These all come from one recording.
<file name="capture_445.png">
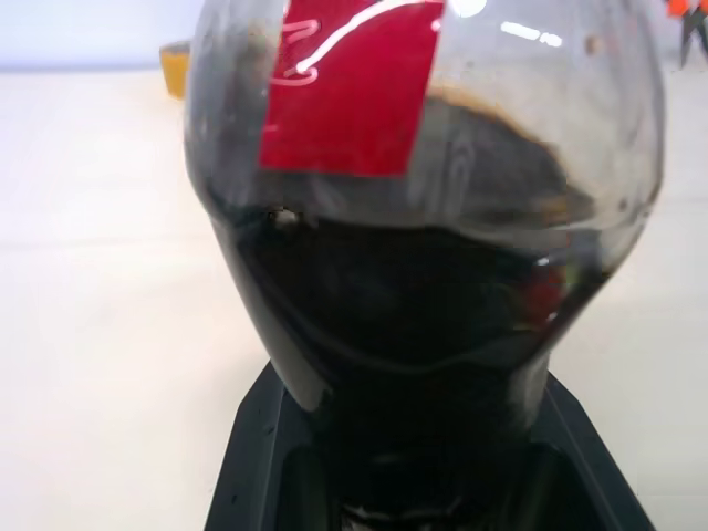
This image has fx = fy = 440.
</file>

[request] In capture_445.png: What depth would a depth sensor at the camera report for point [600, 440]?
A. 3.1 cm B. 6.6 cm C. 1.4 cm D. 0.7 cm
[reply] B
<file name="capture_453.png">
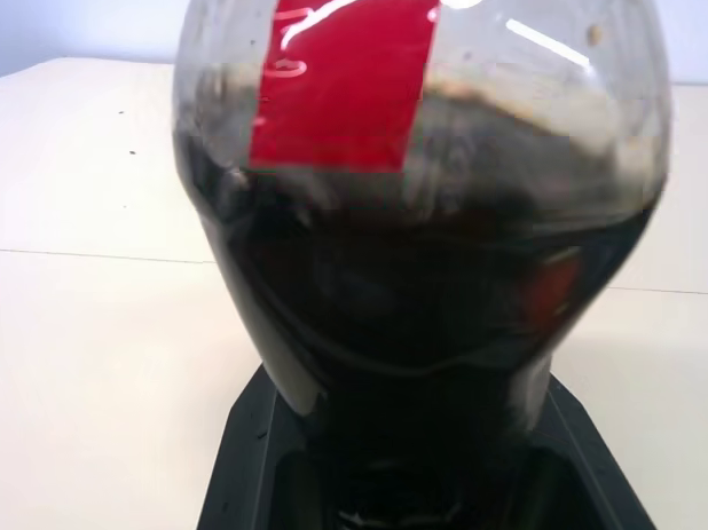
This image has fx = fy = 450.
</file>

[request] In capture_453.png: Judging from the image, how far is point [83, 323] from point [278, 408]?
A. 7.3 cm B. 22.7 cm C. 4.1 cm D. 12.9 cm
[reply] D
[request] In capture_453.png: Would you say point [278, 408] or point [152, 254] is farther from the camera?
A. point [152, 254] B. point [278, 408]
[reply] A
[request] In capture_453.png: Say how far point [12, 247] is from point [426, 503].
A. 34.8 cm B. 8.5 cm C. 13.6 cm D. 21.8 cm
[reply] D
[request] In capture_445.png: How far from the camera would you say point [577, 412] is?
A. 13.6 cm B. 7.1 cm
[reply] B
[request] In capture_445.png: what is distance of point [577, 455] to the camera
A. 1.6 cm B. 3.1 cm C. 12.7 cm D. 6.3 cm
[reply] D
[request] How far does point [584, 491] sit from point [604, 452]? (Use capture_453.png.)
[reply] 0.8 cm
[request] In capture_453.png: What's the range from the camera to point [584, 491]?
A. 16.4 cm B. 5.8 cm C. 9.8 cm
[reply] B
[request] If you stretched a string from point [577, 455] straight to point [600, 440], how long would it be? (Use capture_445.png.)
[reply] 0.6 cm
